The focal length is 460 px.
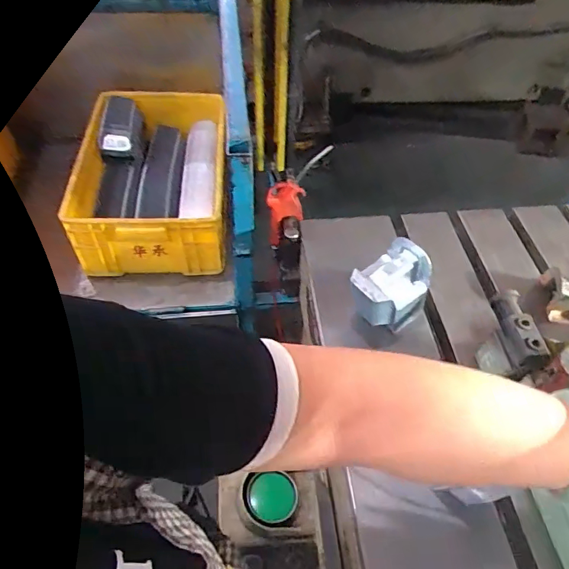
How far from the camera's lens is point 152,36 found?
1124 mm

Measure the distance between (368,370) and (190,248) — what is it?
0.704m

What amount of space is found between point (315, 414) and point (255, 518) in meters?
0.392

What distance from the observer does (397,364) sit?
0.304 m

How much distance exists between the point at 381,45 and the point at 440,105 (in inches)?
16.72

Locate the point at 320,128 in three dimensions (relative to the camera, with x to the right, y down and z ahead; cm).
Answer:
(16.0, -69.9, 207.9)

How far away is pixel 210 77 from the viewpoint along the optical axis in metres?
1.186

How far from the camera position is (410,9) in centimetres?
177.4

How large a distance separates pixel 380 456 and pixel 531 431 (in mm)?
97

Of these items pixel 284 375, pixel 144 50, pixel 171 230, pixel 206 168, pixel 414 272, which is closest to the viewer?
pixel 284 375

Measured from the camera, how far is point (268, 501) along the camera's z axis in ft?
2.243

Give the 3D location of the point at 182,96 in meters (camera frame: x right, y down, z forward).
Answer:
(-0.238, -0.440, 1.083)

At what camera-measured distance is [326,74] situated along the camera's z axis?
1980 mm

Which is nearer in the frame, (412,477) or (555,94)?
(412,477)

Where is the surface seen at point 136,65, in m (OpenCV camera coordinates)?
(-0.395, -0.582, 1.234)

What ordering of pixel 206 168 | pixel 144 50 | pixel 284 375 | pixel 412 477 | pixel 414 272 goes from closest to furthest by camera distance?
1. pixel 284 375
2. pixel 412 477
3. pixel 414 272
4. pixel 206 168
5. pixel 144 50

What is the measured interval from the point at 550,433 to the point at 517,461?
27 mm

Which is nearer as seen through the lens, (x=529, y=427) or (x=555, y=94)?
(x=529, y=427)

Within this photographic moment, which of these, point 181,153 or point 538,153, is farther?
point 538,153

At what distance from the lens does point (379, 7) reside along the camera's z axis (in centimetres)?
175.2

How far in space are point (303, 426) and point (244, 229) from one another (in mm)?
573

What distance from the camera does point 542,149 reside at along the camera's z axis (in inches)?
85.94

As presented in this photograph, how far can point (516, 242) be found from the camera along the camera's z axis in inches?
30.81
